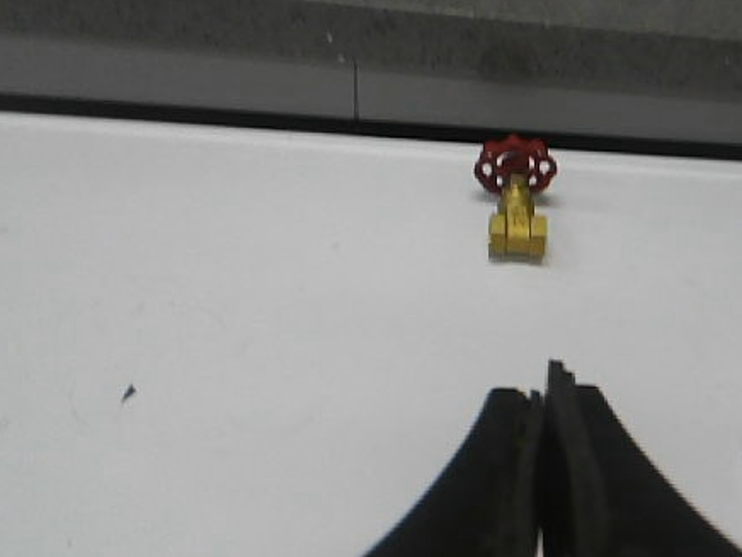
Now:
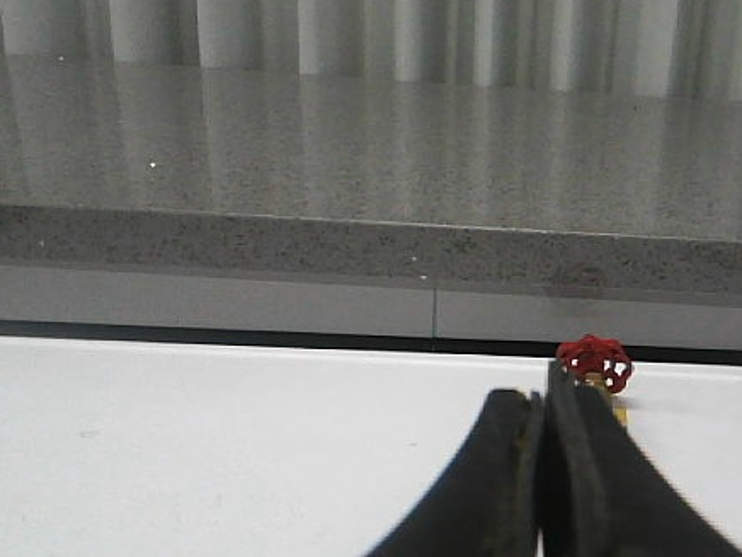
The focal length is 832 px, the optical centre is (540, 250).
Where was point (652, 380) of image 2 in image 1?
[574, 175]
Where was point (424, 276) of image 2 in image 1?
[341, 57]
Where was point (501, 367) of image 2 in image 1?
[423, 156]
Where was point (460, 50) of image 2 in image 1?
out of view
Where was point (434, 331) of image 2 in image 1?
[354, 111]
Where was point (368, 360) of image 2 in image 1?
[285, 142]
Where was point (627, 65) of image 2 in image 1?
out of view
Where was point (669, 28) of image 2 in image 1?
out of view
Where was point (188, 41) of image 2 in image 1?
out of view
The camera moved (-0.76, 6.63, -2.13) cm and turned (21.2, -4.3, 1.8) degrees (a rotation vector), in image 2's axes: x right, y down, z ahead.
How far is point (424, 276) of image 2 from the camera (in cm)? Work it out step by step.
In image 1: (341, 57)
Lens distortion: small
Without the rotation = (341, 57) rotated by (-21.2, 4.3, -1.8) degrees = (408, 375)
Parallax in y = 375 - 276 = 99 px
Pixels from centre = 375 - 250 = 125 px
Depth = (focal length * move down - pixels from centre * move ahead) / parallax = (832 * 6.63 - 125 * (-2.13)) / 99 = (5516.16 - (-266.25)) / 99 = 5782.41 / 99 = 58.4 cm
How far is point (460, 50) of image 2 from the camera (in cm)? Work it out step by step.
In image 1: out of view, so can't triangulate
Depth by eye: about 113.4 cm
